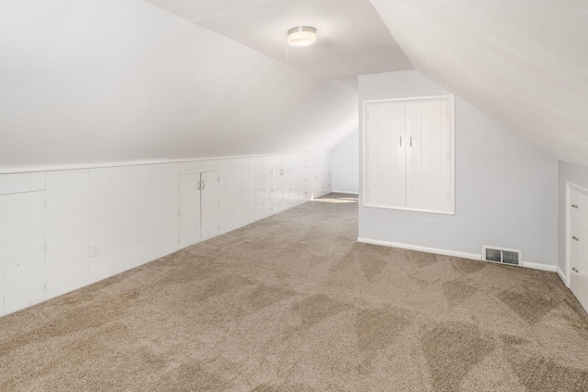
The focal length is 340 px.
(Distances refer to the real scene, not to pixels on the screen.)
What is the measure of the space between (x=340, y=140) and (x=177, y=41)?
6690 mm

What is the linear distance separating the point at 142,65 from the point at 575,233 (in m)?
3.85

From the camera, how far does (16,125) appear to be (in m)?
2.37

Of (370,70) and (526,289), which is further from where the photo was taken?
(370,70)

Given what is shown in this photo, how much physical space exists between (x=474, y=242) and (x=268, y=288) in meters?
2.51

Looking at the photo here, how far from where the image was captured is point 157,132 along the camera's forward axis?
3.50 m

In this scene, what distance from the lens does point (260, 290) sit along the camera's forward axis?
311 cm

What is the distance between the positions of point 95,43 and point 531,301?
3845mm

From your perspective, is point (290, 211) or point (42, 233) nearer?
point (42, 233)

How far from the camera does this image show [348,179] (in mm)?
9375

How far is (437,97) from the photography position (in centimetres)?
402

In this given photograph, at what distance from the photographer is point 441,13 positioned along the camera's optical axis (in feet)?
4.85

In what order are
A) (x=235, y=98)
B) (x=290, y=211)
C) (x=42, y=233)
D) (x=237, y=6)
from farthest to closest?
(x=290, y=211)
(x=235, y=98)
(x=42, y=233)
(x=237, y=6)

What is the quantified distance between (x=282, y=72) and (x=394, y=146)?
170cm

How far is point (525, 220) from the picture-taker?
3680 millimetres

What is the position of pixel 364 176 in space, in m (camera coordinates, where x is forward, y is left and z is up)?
(4.60, -0.97, 0.27)

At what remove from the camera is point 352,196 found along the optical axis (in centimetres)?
875

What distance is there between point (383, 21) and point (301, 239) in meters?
3.04

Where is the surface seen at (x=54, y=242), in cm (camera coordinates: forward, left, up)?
(300, 213, -41)

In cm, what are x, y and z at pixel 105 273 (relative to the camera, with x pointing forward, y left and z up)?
(343, 192, -79)

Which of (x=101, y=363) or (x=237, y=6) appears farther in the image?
(x=237, y=6)

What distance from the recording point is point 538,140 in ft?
10.0

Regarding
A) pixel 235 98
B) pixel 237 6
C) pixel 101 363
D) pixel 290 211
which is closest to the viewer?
pixel 101 363
